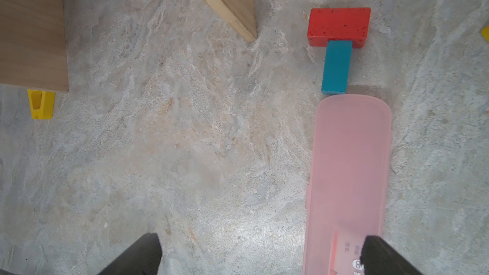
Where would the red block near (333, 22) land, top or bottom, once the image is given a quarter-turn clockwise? bottom
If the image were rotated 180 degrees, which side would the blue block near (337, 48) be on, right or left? left
